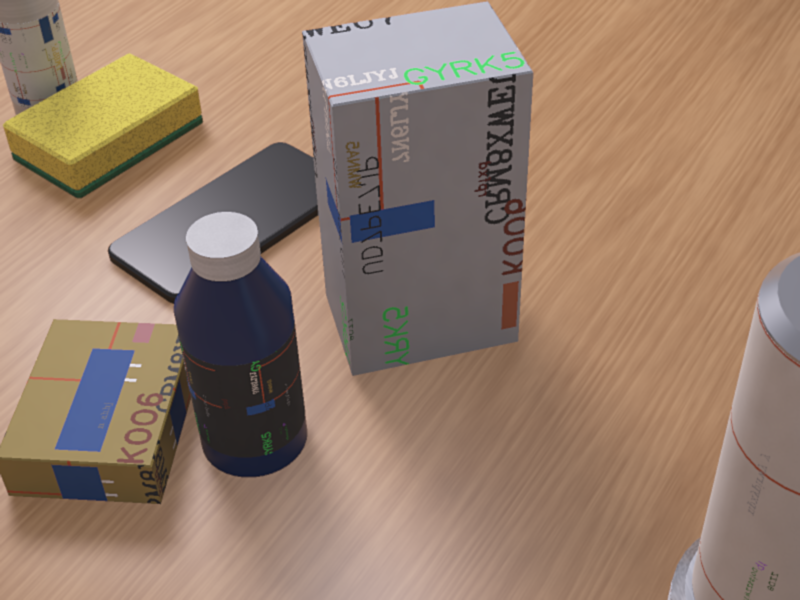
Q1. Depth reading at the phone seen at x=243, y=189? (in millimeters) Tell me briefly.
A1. The phone seen at x=243, y=189 appears at a camera distance of 736 millimetres.

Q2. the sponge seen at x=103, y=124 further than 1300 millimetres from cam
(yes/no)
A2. no

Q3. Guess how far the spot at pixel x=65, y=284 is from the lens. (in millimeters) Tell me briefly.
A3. From where the picture was taken, the spot at pixel x=65, y=284 is about 689 millimetres away.

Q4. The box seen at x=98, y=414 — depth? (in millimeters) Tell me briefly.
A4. Seen from the camera, the box seen at x=98, y=414 lies at a depth of 578 millimetres.

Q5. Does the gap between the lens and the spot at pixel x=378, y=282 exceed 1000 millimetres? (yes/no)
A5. no

